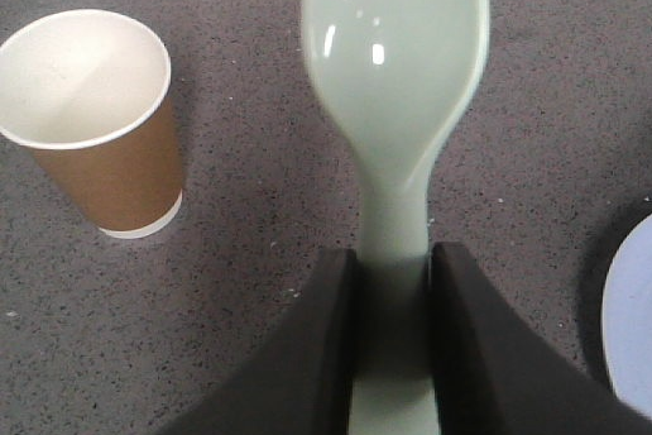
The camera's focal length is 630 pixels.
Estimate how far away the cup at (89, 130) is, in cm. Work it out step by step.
Real size ~ 13.5 cm
Edge pixels: (75, 10), (102, 232)
Apparent size = sqrt((102 - 75)**2 + (232 - 10)**2) = 224 px
Distance from the camera = focal length * real size / apparent size = 630 * 13.5 / 224 = 38.0 cm
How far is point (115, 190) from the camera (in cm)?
34.1
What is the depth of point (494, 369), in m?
0.08
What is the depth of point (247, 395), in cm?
7.2
